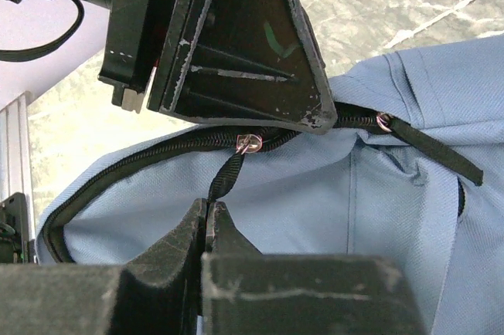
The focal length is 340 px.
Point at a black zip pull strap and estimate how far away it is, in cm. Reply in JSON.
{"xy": [437, 151], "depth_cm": 15.8}
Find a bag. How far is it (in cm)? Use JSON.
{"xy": [349, 191], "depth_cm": 19.0}
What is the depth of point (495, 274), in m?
0.168
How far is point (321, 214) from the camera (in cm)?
19.3
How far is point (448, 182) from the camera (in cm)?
16.2
